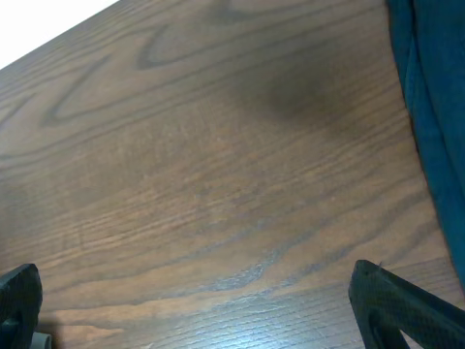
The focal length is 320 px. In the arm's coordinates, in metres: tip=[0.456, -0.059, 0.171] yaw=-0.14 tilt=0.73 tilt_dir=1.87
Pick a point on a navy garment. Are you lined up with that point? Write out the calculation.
Navy garment: at (449, 33)
Spot straight below the gripper: (269, 260)
Gap right in the image ≈ 0.141 m
Gap up in the image ≈ 0.166 m
Image right, in the arm's axes = (cos(yaw), sin(yaw)) = (cos(-0.14), sin(-0.14)) = (0.990, -0.140)
Image up, in the arm's axes = (-sin(yaw), cos(yaw)) = (0.140, 0.990)
Move = gap right · image right + gap up · image up = 0.141 · (0.990, -0.140) + 0.166 · (0.140, 0.990) = (0.163, 0.145) m
Goal = tip + move = (0.456, -0.059) + (0.163, 0.145) = (0.619, 0.086) m
Distance to move = √(0.163² + 0.145²) = 0.218 m
Lined up (within 0.02 m)? 0.218 ≥ 0.02, so no
